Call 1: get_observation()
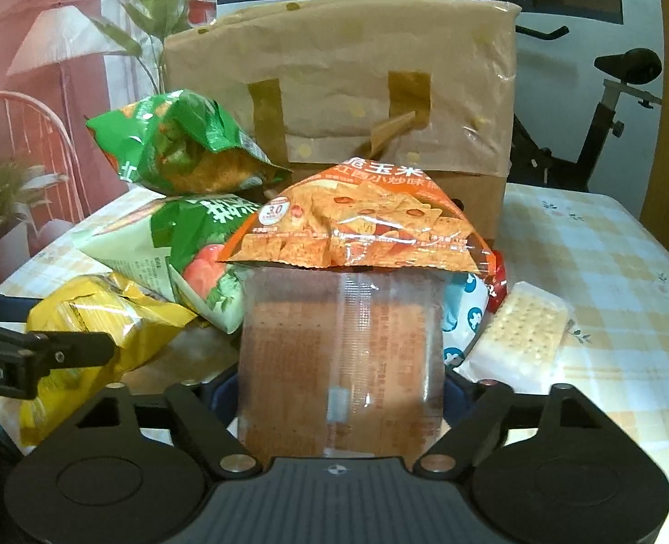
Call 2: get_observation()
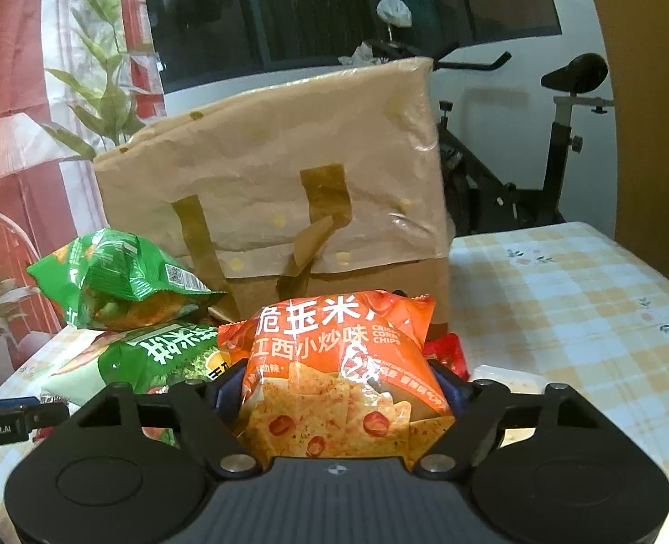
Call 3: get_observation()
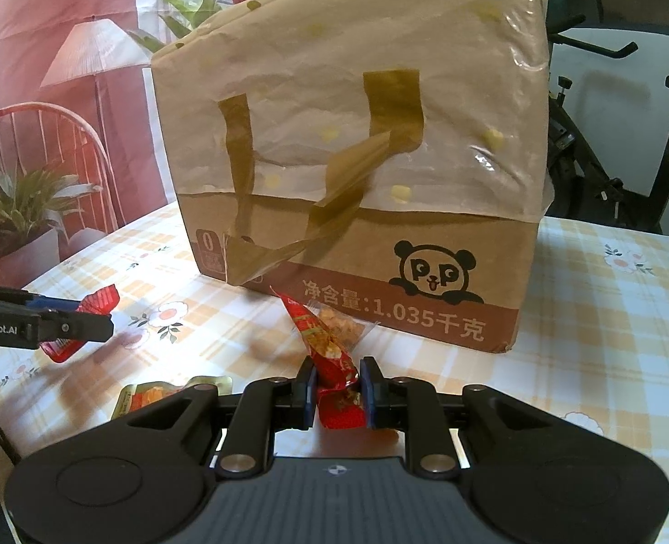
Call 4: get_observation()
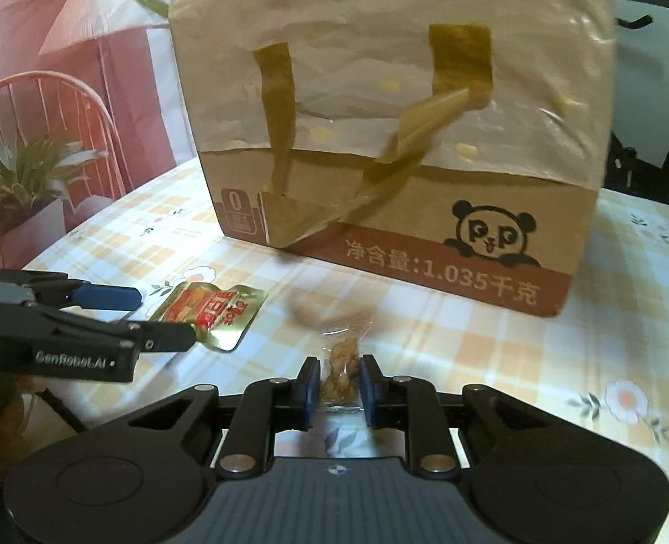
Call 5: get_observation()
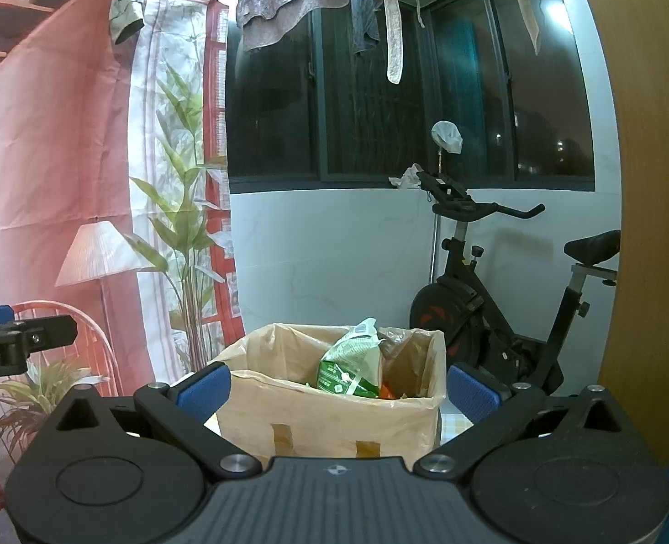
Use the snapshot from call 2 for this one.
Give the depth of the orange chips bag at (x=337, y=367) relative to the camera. It's roughly 4.2 inches from the lens.
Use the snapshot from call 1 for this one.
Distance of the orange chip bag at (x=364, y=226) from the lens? 5.9 inches.
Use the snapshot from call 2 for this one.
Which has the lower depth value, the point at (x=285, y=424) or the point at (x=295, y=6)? It looks like the point at (x=285, y=424) is nearer.
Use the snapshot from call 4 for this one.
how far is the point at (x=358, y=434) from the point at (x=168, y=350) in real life approx 4.7 inches
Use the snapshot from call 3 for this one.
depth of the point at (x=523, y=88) Roughly 4.5 inches from the viewpoint.
